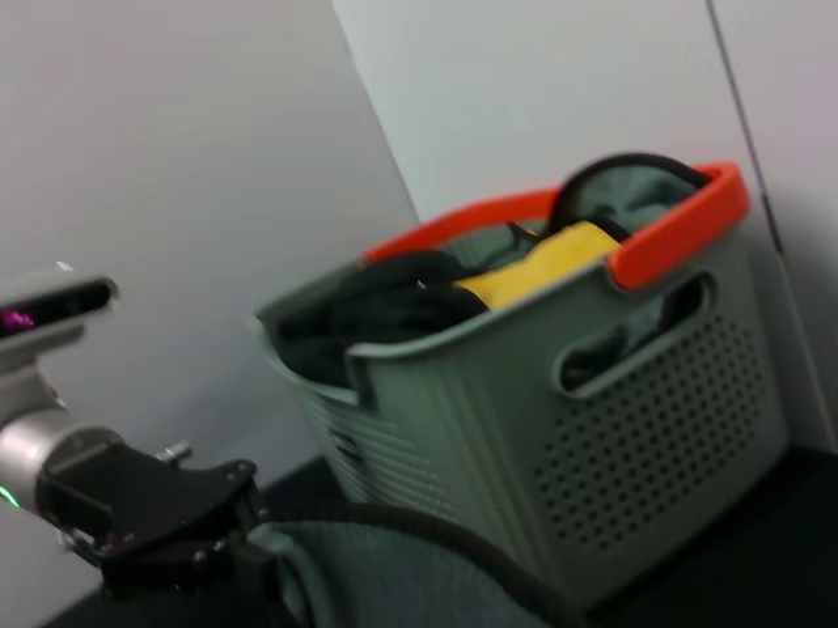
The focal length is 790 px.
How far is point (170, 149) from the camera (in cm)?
76.5
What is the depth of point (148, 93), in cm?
75.0
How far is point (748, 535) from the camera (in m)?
0.497
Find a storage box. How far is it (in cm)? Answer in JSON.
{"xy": [550, 407], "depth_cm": 44.0}
